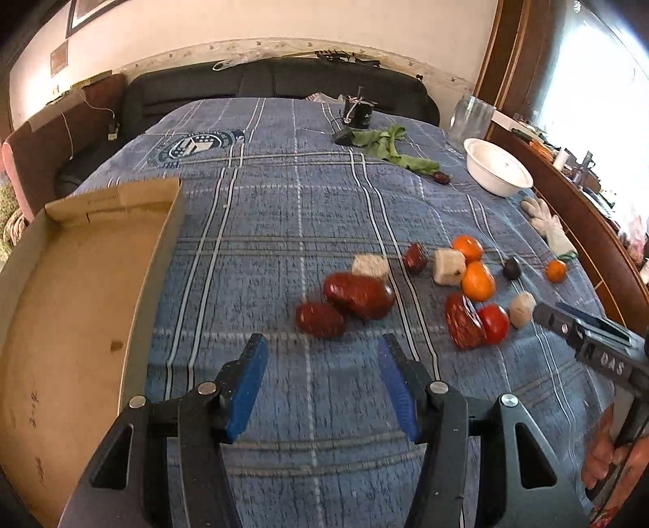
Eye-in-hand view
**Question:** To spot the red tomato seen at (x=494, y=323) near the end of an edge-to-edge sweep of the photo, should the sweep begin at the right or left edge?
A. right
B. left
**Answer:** B. left

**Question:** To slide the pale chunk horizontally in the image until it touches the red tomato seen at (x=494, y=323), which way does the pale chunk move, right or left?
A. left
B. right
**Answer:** B. right

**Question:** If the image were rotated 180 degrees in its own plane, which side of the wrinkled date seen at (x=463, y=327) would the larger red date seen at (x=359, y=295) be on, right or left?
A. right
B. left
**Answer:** A. right

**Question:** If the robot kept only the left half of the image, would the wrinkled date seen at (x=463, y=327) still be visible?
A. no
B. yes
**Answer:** A. no

